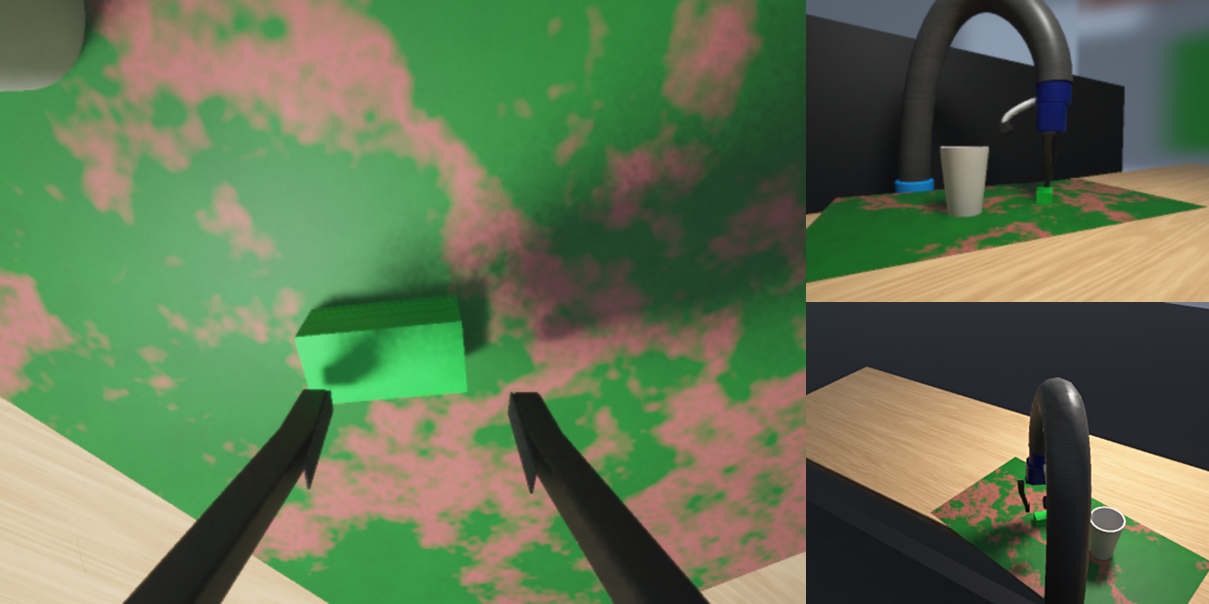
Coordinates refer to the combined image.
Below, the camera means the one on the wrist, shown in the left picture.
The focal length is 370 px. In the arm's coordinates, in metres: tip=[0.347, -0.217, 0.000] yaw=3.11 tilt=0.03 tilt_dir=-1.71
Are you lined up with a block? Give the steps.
Block: pixel (383, 349)
Spot straight below the gripper: (420, 382)
Offset right in the image ≈ -0.012 m
Offset up in the image ≈ 0.015 m
Image right, in the arm's axes = (cos(yaw), sin(yaw)) = (cos(3.11), sin(3.11)) = (-1.000, 0.032)
Image up, in the arm's axes = (-sin(yaw), cos(yaw)) = (-0.032, -1.000)
Move = offset right × image right + offset up × image up = -0.012 × (-1.000, 0.032) + 0.015 × (-0.032, -1.000) = (0.012, -0.015) m
Goal = tip + move = (0.347, -0.217) + (0.012, -0.015) = (0.359, -0.232) m
Distance to move = √(0.012² + (-0.015)²) = 0.019 m
Lined up (within 0.02 m)? 0.019 < 0.02, so yes
